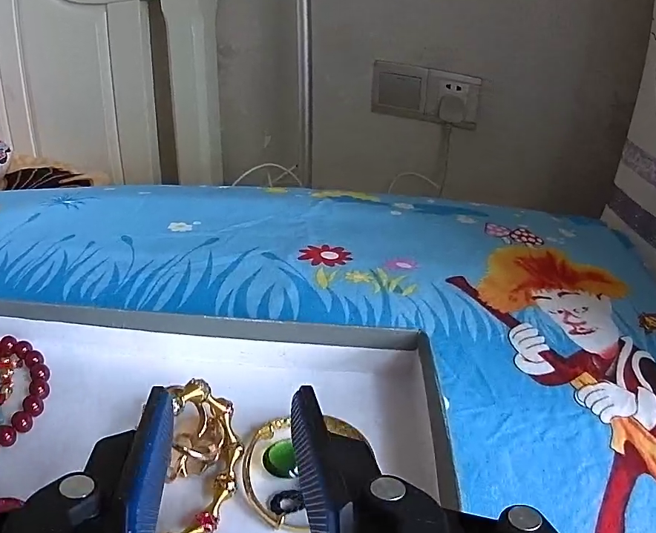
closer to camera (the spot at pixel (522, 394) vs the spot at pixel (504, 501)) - The spot at pixel (504, 501)
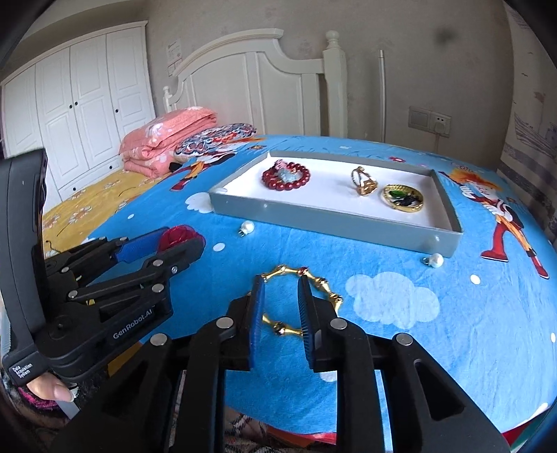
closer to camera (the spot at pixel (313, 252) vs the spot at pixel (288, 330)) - The spot at pixel (288, 330)
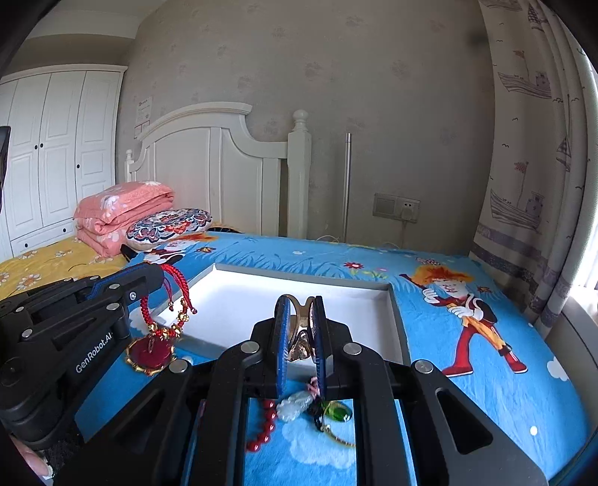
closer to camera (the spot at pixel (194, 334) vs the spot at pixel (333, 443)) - The spot at pixel (333, 443)
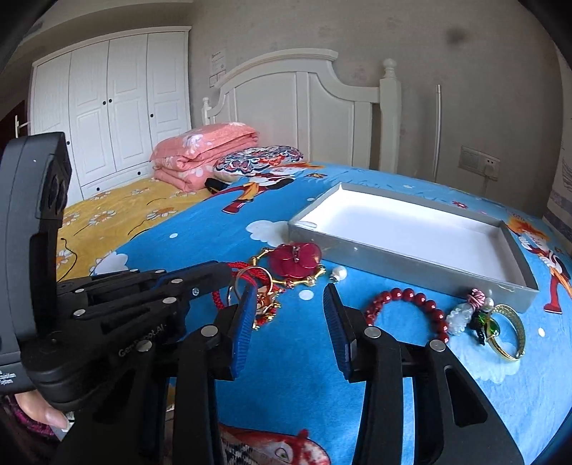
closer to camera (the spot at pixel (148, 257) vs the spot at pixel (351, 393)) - The spot at pixel (351, 393)
